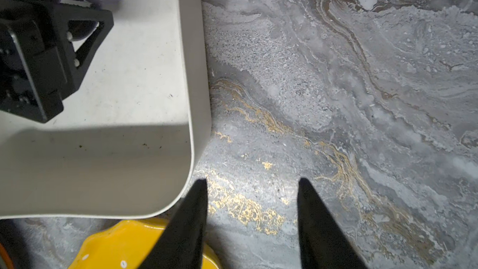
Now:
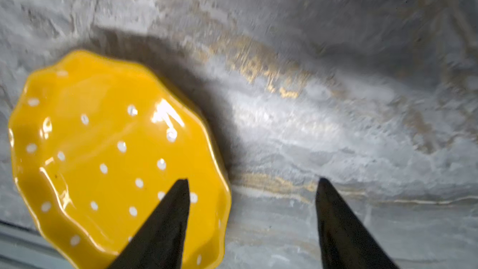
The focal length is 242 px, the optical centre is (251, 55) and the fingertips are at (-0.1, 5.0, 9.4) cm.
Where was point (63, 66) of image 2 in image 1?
[114, 230]
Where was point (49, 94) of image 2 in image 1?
[98, 250]
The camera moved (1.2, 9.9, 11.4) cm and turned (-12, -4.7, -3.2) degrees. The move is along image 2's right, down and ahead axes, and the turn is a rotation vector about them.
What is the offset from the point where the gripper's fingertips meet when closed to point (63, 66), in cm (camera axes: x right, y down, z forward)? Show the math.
In image 1: (114, 230)
Lens distortion: small, but non-square pixels can throw off triangulation
Estimated depth ≈ 17.7 cm
Right of the camera = (x - centre x) · depth / focal length = (63 - 251) · 17.7 / 242 = -13.8 cm
Down from the camera = (y - centre y) · depth / focal length = (66 - 55) · 17.7 / 242 = 0.8 cm
Offset = (right, down, depth) - fingertips = (-13.8, 0.8, 17.7) - (-0.1, 5.0, 9.4) = (-13.7, -4.2, 8.3) cm
If I closed now, would that point be between the fingertips? no
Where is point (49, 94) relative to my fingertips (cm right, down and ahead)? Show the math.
In image 1: (98, 250)
Lens distortion: small
With the camera's turn undone = (98, 250) rotated by (12, 4.7, 3.2) degrees = (133, 165)
Parallax in x = 133 - 49 = 84 px
Pixels from centre = 133 - 251 = -118 px
Depth = (focal length · move right - pixels from centre · move ahead) / parallax = (242 · 1.2 - (-118) · 11.4) / 84 = (290.4 - (-1345.2)) / 84 = 1635.6 / 84 = 19.5 cm
Right of the camera = (x - centre x) · depth / focal length = (49 - 251) · 19.5 / 242 = -16.3 cm
Down from the camera = (y - centre y) · depth / focal length = (94 - 55) · 19.5 / 242 = 3.1 cm
Offset = (right, down, depth) - fingertips = (-16.3, 3.1, 19.5) - (-0.1, 5.0, 9.4) = (-16.2, -1.9, 10.1) cm
If I closed now, would that point be between the fingertips? no
